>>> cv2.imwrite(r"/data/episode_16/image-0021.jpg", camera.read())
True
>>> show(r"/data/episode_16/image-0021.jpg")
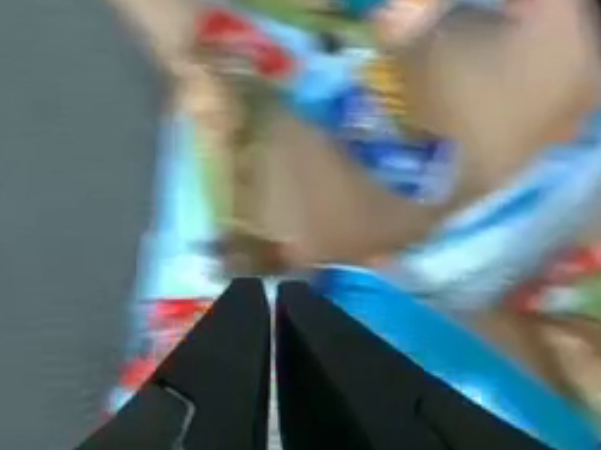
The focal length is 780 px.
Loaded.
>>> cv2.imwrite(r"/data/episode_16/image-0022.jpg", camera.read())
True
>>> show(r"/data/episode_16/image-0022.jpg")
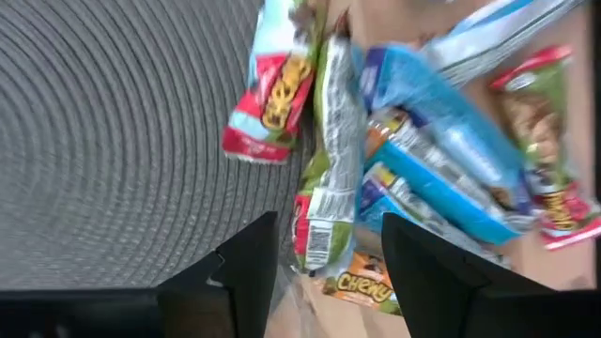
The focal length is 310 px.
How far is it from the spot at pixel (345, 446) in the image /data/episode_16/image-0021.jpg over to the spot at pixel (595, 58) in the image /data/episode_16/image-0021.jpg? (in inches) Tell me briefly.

Looks like 10.7 inches.

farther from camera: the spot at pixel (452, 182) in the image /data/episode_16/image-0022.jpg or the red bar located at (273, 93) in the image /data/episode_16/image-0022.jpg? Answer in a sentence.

The spot at pixel (452, 182) in the image /data/episode_16/image-0022.jpg is the more distant one.

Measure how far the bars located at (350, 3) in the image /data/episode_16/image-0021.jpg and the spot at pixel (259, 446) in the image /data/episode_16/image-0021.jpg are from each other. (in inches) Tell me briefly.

approx 8.3 inches

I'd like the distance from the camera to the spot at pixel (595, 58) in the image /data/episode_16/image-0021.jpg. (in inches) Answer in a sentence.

It's roughly 12.1 inches from the lens.

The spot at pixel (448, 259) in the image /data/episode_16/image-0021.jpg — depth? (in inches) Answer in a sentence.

Its depth is about 10.1 inches.

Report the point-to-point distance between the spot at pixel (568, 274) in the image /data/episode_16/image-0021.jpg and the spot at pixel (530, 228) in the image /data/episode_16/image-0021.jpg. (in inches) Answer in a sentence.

It comes to 1.2 inches.

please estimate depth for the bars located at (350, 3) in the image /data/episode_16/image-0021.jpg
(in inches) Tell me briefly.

About 10.0 inches.

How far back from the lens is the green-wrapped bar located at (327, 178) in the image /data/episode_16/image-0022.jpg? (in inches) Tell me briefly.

About 5.4 inches.

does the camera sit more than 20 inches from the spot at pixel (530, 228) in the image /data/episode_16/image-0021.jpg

No.

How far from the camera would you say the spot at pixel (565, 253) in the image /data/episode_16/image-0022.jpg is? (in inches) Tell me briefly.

Estimated at 8.6 inches.

